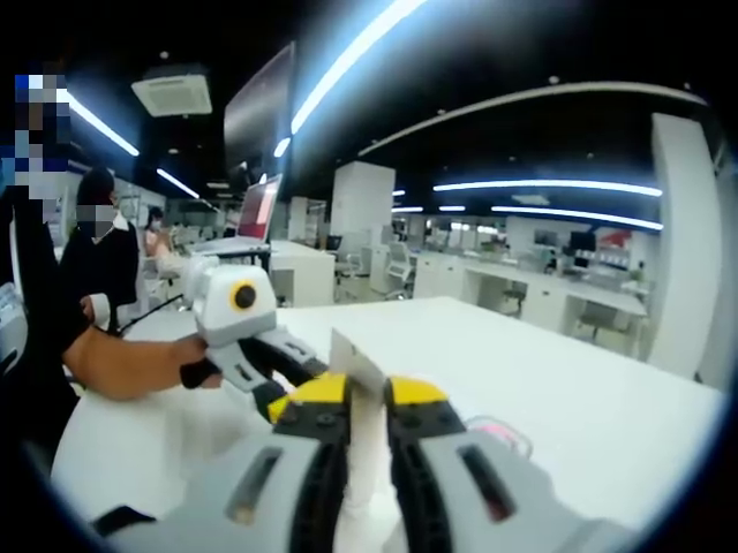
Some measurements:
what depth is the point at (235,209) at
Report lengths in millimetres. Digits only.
5033

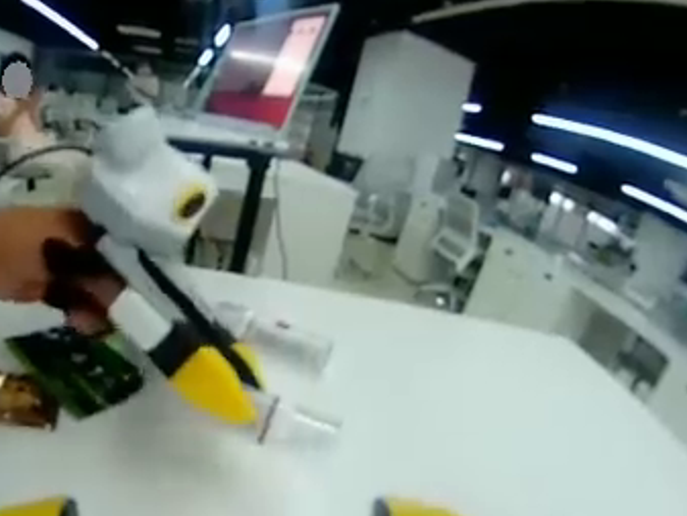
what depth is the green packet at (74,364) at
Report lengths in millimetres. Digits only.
275

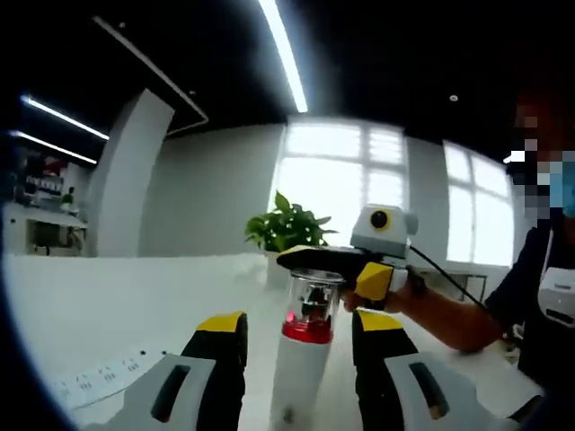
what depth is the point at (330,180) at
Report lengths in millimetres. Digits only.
2351

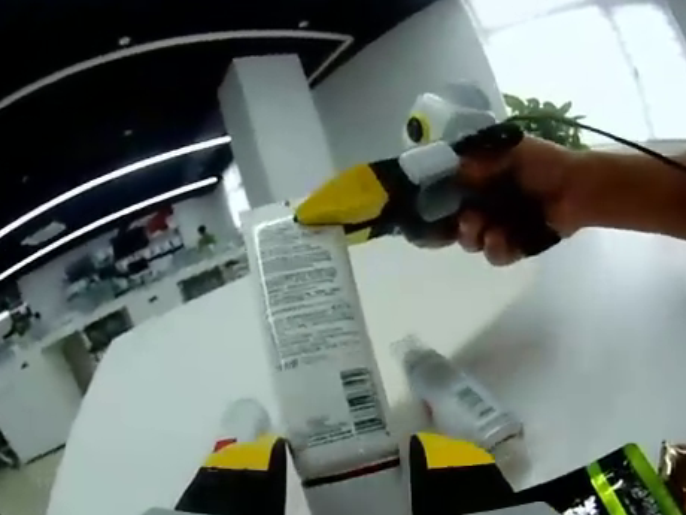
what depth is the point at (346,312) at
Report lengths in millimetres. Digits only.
143

